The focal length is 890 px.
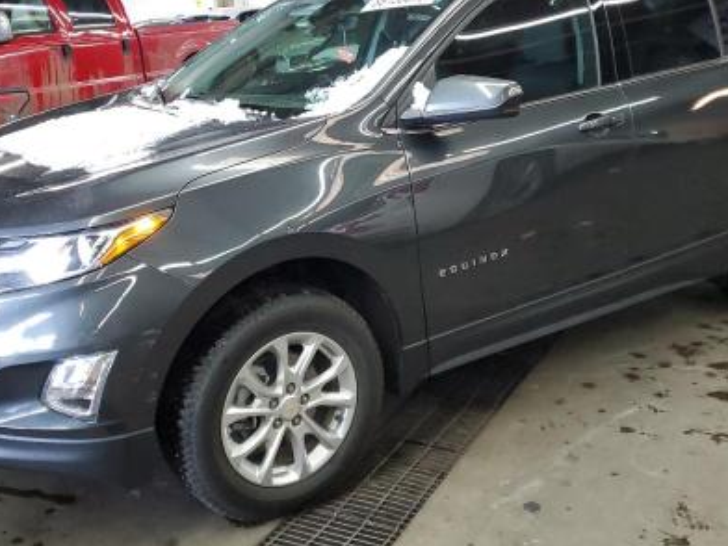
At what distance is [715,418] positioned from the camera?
3.21 m

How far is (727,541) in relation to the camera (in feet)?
8.22

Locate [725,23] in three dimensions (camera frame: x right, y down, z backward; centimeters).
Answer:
(152, -105, -372)

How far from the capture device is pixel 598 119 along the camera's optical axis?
10.4ft

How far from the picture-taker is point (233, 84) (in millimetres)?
3306

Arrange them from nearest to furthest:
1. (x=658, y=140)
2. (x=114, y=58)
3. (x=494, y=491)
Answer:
(x=494, y=491) → (x=658, y=140) → (x=114, y=58)

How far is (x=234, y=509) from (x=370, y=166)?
1081mm

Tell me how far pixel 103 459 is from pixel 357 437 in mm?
795

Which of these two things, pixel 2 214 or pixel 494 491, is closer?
pixel 2 214

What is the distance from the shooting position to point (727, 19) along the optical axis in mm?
3736

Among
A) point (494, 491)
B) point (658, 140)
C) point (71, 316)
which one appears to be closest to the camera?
point (71, 316)

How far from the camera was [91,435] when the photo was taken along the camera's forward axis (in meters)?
2.32

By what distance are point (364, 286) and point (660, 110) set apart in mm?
1434

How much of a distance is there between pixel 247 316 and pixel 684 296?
2724 millimetres

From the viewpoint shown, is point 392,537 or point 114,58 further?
point 114,58

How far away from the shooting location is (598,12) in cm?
328

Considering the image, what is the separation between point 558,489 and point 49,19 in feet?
21.0

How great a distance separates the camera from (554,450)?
9.93 feet

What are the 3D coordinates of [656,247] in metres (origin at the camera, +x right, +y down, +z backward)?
(1.14, -0.10, -3.47)

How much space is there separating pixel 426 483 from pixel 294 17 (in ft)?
6.13

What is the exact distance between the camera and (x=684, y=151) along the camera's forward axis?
345 centimetres

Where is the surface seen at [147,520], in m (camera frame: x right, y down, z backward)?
(-0.66, 0.76, -2.74)
